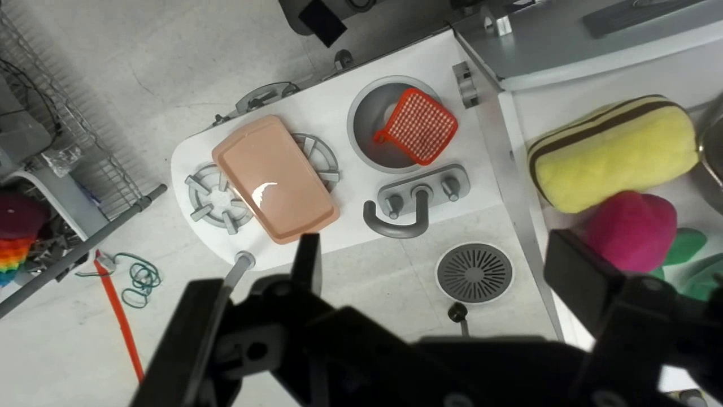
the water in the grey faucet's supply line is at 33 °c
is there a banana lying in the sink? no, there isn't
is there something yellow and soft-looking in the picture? yes, there's a yellow plush-looking thing with dark brown stripes.
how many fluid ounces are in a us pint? there are 16 us fluid ounces in a us pint.
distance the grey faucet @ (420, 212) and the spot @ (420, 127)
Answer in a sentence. The grey faucet @ (420, 212) and the spot @ (420, 127) are 14.9 cm apart.
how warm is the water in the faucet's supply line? 33 °c
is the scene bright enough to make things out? yes, the light is good enough to see most things clearly, though the gripper looks very dark.
